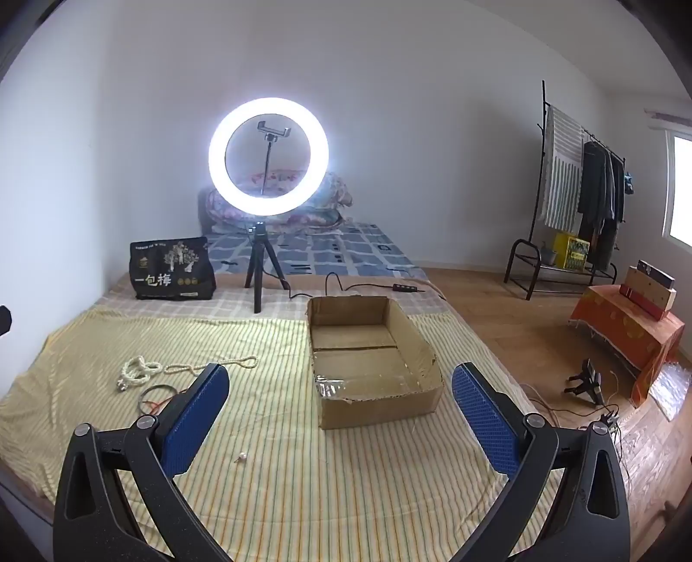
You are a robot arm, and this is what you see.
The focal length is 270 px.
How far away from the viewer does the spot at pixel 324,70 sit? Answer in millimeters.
It's roughly 1340 millimeters from the lens.
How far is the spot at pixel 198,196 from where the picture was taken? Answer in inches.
Roughly 45.8 inches from the viewpoint.
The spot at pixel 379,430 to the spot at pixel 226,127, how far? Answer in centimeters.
I'd say 60.7 centimeters.
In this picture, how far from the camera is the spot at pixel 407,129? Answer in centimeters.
154.7 centimeters.
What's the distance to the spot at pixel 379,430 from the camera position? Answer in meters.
0.307 meters or so.
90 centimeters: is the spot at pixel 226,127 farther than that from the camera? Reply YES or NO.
NO
